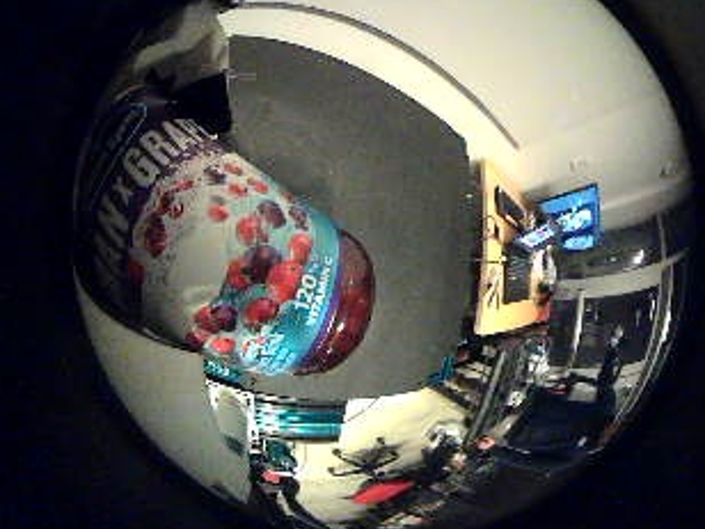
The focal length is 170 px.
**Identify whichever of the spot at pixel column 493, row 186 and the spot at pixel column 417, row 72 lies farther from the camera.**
I think the spot at pixel column 493, row 186.

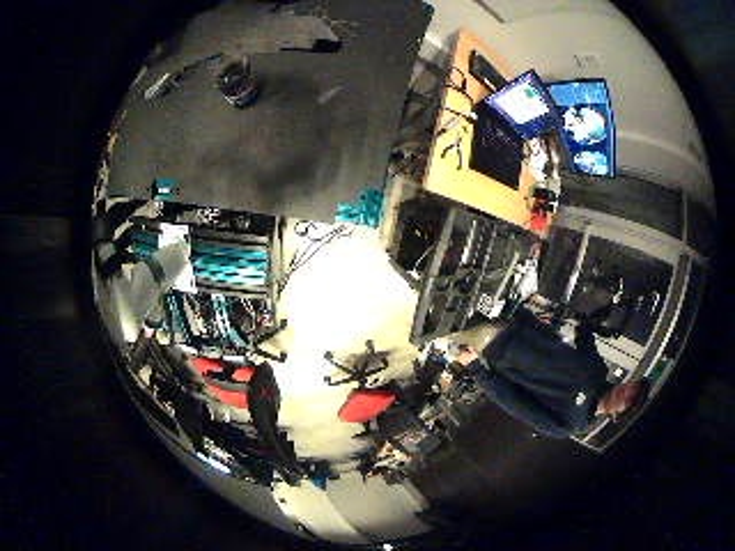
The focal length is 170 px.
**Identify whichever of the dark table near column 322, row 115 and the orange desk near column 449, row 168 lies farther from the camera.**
I think the orange desk.

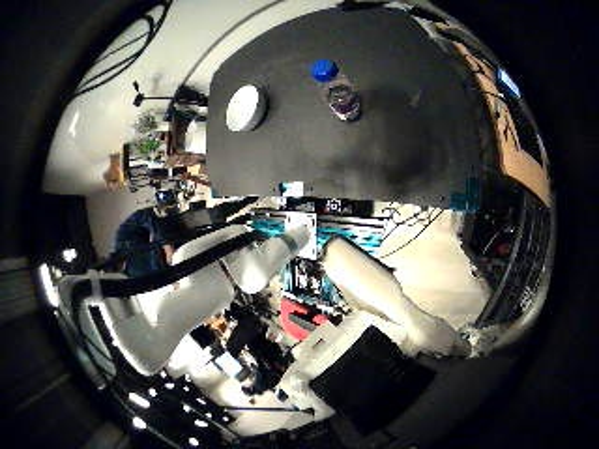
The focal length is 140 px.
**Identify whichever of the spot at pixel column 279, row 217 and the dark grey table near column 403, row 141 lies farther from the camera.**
I think the spot at pixel column 279, row 217.

